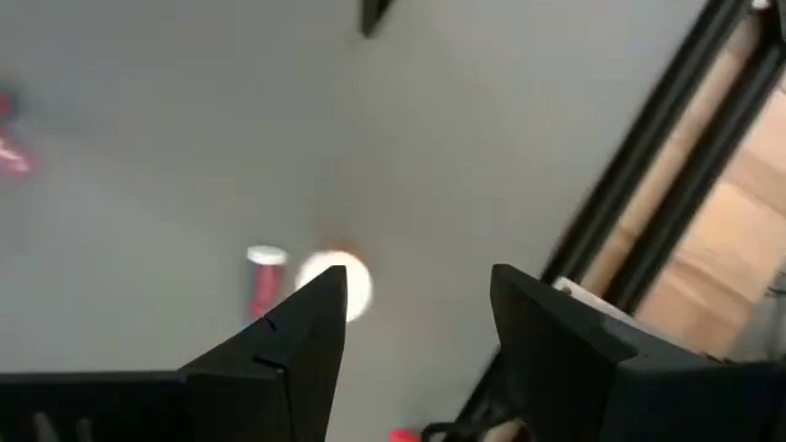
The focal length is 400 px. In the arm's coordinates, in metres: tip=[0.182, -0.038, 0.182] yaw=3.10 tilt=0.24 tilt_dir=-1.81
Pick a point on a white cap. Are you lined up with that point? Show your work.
White cap: at (265, 255)
Going straight down, the gripper lands at: (391, 212)
Error right in the image ≈ -0.091 m
Error up in the image ≈ -0.030 m
Image right, in the arm's axes = (cos(yaw), sin(yaw)) = (cos(3.10), sin(3.10)) = (-0.999, 0.042)
Image up, in the arm's axes = (-sin(yaw), cos(yaw)) = (-0.042, -0.999)
Move = error right × image right + error up × image up = -0.091 × (-0.999, 0.042) + (-0.030) × (-0.042, -0.999) = (0.092, 0.026) m
Goal = tip + move = (0.182, -0.038) + (0.092, 0.026) = (0.274, -0.012) m
Distance to move = √(0.092² + 0.026²) = 0.096 m
Lined up (within 0.02 m)? 0.096 ≥ 0.02, so no
